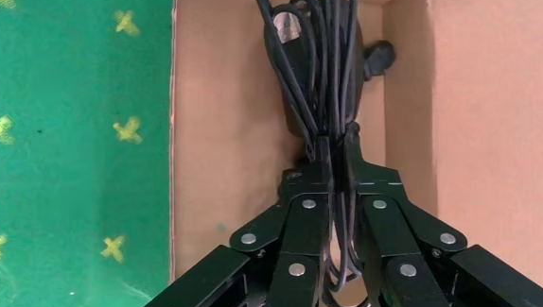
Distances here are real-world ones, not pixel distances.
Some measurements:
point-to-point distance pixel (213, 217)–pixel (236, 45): 0.116 m
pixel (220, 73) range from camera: 0.280 m
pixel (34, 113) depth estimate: 0.247 m
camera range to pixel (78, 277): 0.252 m
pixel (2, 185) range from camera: 0.240 m
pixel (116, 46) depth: 0.264 m
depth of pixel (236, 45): 0.283 m
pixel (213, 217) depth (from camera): 0.277 m
